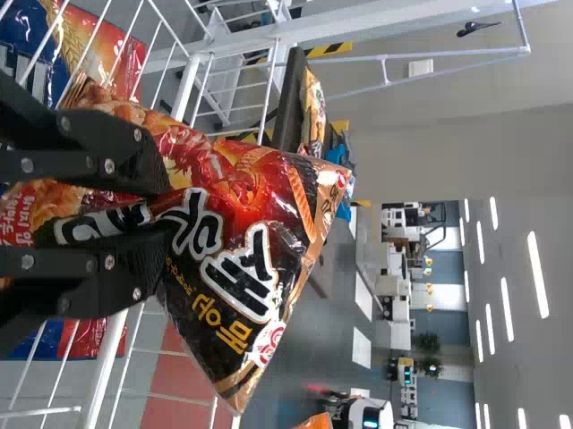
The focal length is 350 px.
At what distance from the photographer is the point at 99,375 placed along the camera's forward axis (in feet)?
0.83

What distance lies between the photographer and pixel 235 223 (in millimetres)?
136

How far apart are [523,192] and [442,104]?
83.3cm

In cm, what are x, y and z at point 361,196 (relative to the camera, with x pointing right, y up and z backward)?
(46.9, 10.8, -234.8)

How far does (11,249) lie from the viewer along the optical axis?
9.2 cm

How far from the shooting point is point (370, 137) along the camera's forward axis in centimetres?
186.9

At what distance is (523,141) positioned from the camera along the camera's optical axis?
1.72 metres

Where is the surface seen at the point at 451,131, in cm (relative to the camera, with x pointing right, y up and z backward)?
(80.3, 40.4, -175.0)

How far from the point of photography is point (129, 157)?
13.3 cm

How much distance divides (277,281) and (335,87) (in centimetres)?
196.6

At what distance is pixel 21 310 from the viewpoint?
0.10m

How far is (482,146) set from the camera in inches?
70.45

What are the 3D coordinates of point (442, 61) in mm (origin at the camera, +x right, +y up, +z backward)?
(764, 763, -1759)

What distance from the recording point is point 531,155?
1.79 m

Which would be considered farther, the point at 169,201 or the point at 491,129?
the point at 491,129

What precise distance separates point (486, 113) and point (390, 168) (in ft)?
1.90

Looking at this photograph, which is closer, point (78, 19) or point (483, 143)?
point (78, 19)

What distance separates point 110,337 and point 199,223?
18.1 cm

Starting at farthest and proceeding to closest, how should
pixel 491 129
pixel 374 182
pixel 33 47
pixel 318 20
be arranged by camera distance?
pixel 374 182, pixel 491 129, pixel 318 20, pixel 33 47

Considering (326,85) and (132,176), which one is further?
(326,85)

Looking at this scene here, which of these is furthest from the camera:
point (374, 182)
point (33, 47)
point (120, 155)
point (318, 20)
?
point (374, 182)

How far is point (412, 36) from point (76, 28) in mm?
1969

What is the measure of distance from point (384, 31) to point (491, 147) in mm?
872
